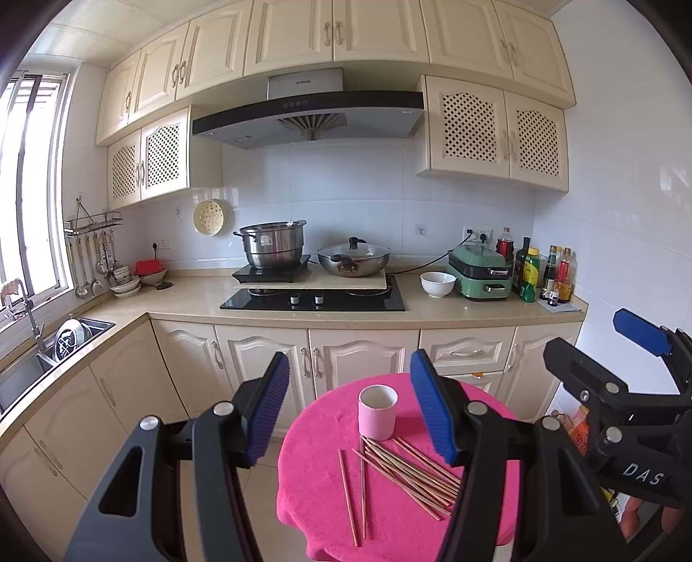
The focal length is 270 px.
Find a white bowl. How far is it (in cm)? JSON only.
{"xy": [438, 283], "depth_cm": 102.1}
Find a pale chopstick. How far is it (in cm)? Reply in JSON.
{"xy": [340, 449], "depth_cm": 50.0}
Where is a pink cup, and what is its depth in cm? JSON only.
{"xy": [378, 399], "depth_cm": 55.1}
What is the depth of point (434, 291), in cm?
105.6
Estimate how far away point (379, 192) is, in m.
1.30
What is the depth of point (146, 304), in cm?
107.1
